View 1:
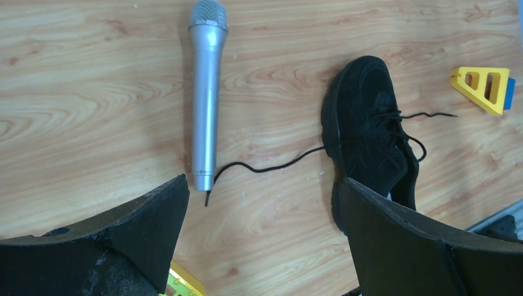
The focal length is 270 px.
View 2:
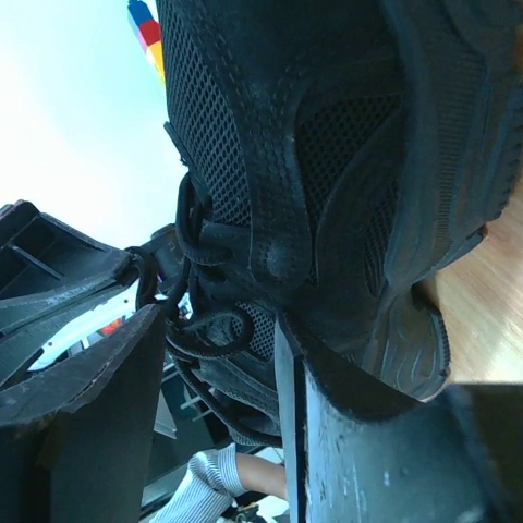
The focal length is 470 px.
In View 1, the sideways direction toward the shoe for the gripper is right.
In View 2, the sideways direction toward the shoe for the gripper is right.
